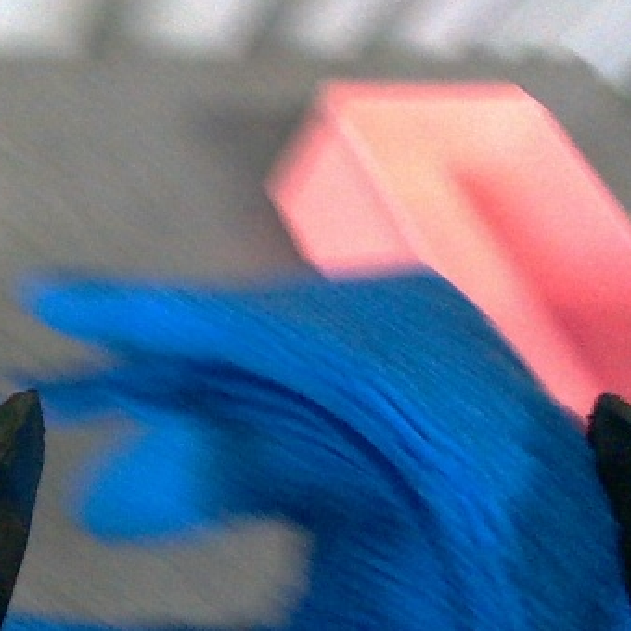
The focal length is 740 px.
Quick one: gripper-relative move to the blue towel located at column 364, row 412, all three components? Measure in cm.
0.8 centimeters right, 0.4 centimeters up, 0.2 centimeters back.
